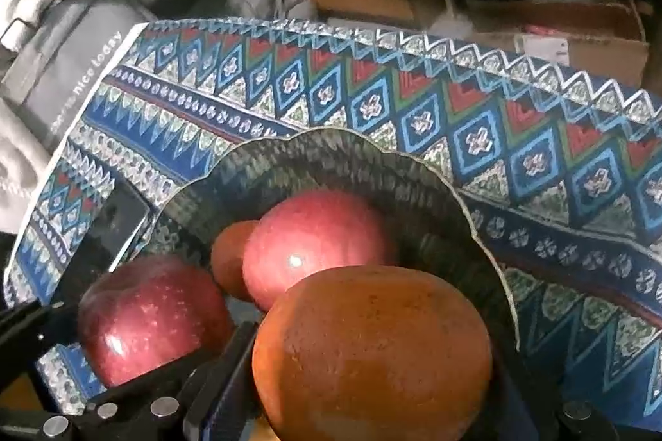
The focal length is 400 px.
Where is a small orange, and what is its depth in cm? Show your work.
Pixel: (227, 248)
Endpoints: (229, 295), (235, 222)
Size in the image = √((235 − 229)² + (295 − 222)²) = 73 px
Physical size ≈ 4.2 cm
Distance from the camera = focal length × physical size ÷ size in the image = 400 × 4.2 ÷ 73 = 23.0 cm
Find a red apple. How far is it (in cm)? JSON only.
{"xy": [156, 309], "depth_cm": 12.7}
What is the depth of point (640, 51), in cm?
40.1
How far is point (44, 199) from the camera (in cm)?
35.5
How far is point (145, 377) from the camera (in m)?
0.108
